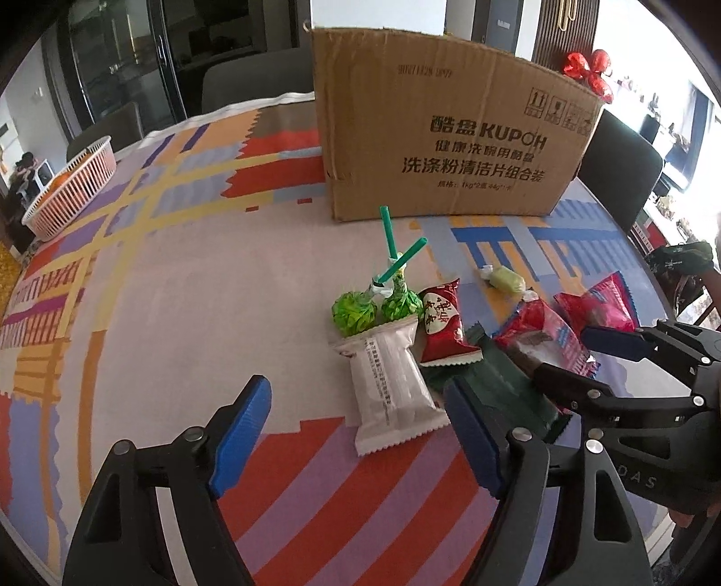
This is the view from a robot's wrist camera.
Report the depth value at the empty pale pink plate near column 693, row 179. I can't answer that: there isn't an empty pale pink plate in the photo.
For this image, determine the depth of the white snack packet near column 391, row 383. 5.0 in
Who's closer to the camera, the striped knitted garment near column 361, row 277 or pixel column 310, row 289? No striped knitted garment in view, so I can't say.
